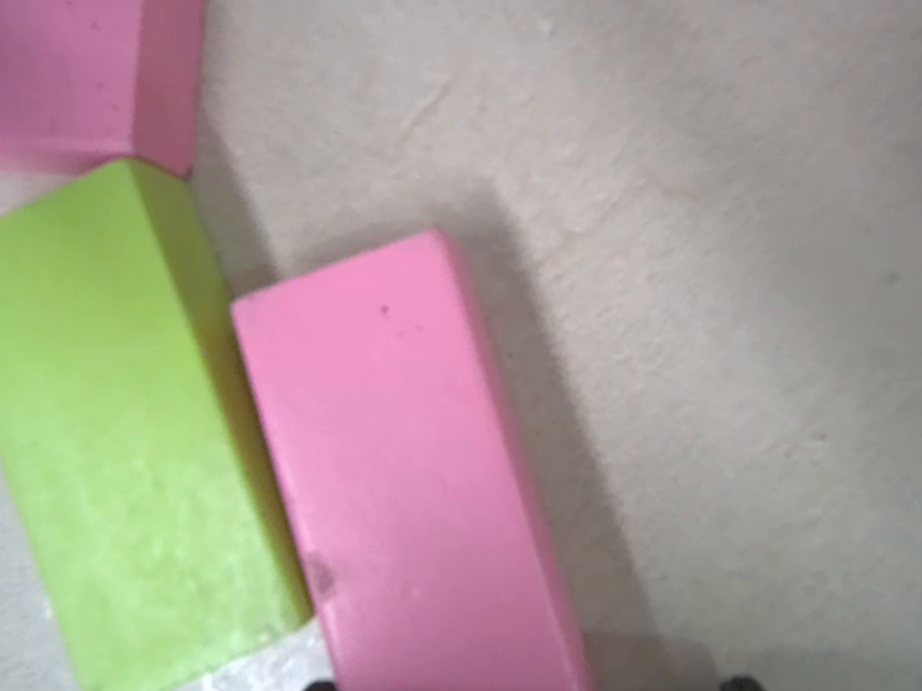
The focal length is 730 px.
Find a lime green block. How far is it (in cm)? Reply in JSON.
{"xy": [85, 291], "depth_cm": 9.3}
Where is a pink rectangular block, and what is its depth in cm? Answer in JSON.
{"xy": [373, 372], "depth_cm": 9.0}
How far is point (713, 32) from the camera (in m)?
0.104
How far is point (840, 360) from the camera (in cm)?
10.1
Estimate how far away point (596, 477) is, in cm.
10.2
